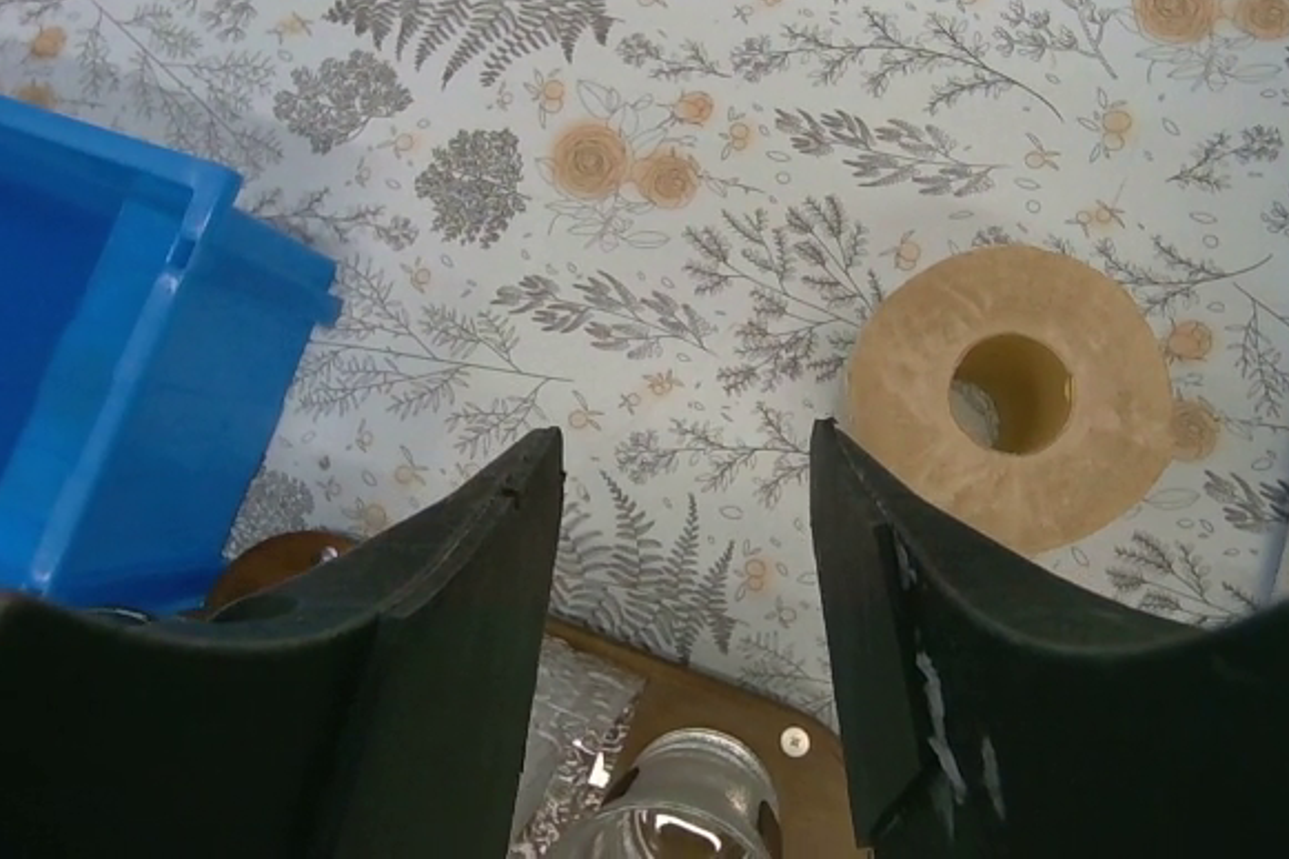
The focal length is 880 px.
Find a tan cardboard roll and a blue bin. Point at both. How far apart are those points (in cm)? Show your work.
Tan cardboard roll: at (1026, 327), depth ≈ 29.0 cm
Blue bin: at (151, 314), depth ≈ 32.1 cm
Difference in the image plane ≈ 31.2 cm
Depth difference = 32.1 − 29.0 = 3.1 cm
Distance = √(difference in the image plane² + depth difference²) = √(31.2² + 3.1²) = 31.4 cm
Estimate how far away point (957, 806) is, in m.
0.07
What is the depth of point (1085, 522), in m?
0.28
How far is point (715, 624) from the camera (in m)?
0.39
